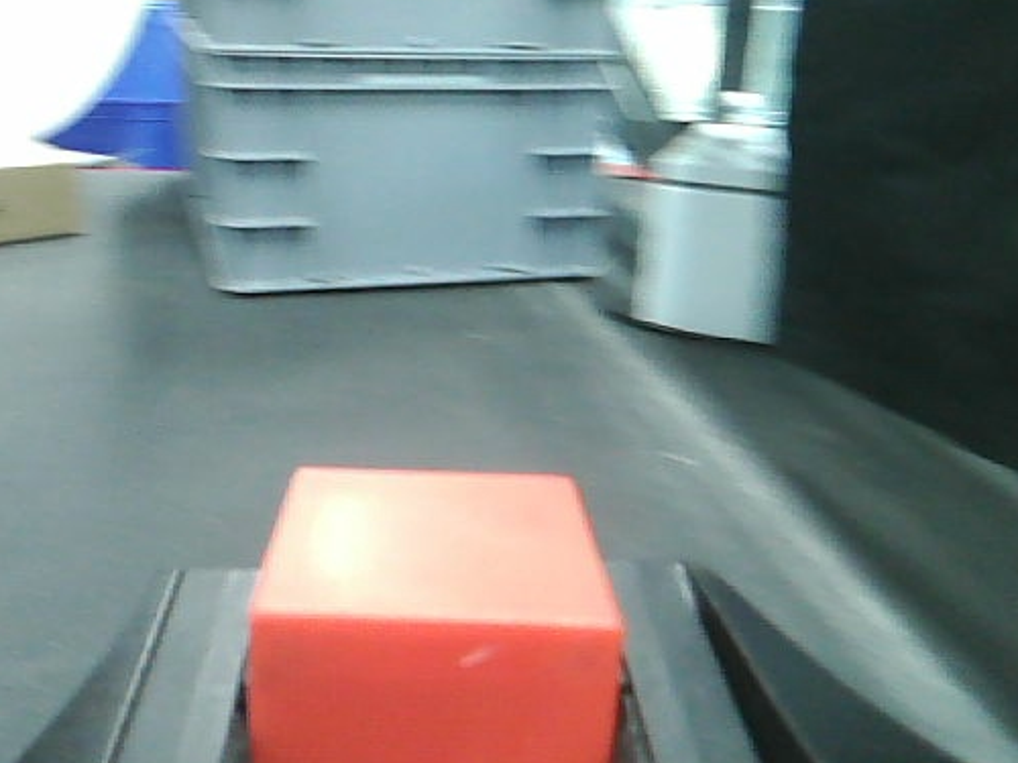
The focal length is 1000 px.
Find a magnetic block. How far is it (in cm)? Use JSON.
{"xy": [434, 666], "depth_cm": 8.7}
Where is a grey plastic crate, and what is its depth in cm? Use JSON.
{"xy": [398, 96], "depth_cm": 92.5}
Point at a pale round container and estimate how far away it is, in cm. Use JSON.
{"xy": [713, 239], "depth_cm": 87.7}
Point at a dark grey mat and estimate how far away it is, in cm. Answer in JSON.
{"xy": [31, 412], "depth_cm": 71.9}
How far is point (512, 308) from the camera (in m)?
0.96
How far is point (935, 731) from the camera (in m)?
0.42
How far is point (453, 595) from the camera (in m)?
0.09
